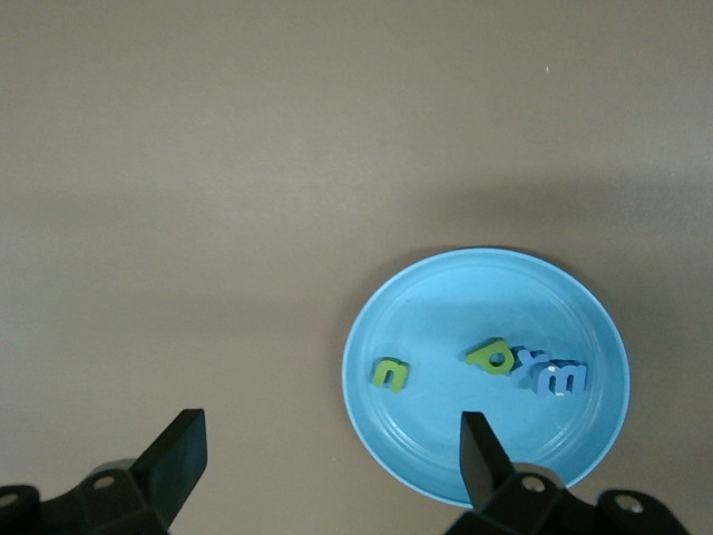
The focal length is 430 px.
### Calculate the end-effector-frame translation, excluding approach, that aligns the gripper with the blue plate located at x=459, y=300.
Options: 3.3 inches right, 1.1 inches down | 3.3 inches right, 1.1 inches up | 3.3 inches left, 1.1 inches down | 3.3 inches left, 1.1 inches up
3.3 inches right, 1.1 inches up

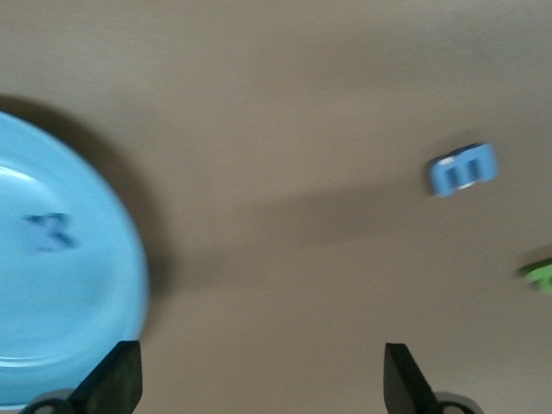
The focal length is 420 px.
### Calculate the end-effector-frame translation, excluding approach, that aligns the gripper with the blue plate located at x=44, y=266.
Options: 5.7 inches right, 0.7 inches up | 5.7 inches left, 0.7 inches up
5.7 inches left, 0.7 inches up

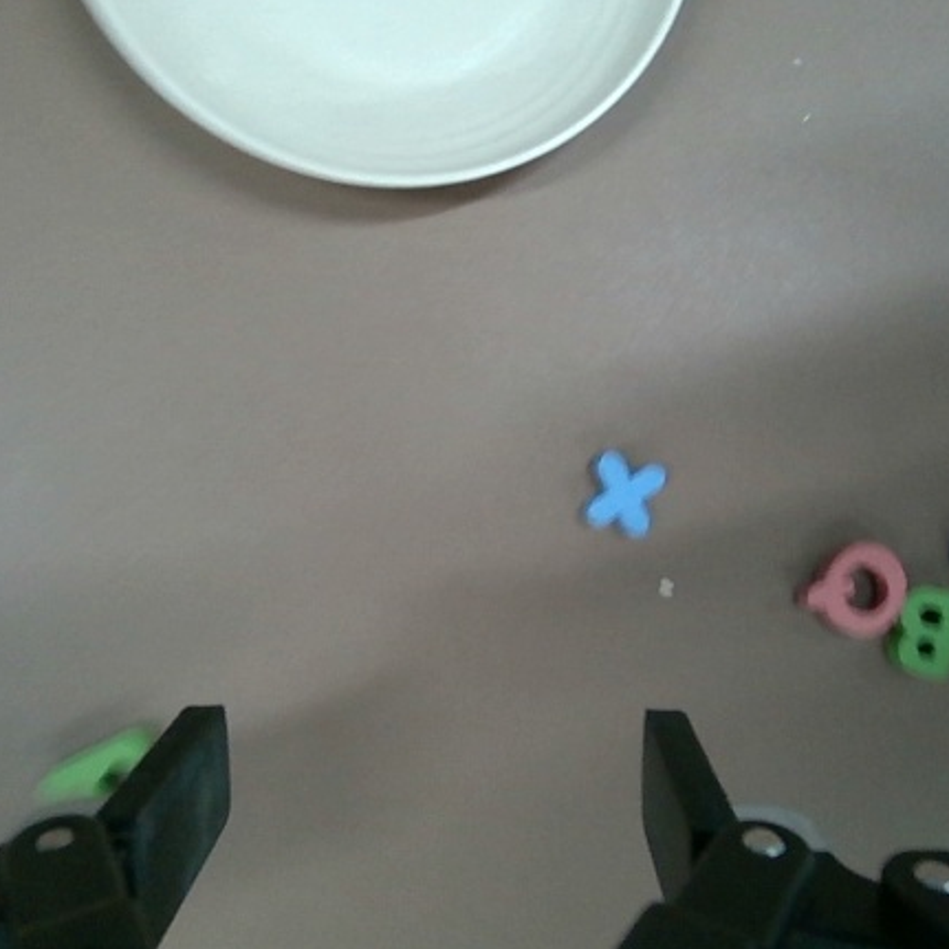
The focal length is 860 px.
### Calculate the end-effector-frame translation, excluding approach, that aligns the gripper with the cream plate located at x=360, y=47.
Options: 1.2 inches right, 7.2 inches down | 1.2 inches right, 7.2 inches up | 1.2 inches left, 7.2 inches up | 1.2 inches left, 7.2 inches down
1.2 inches left, 7.2 inches up

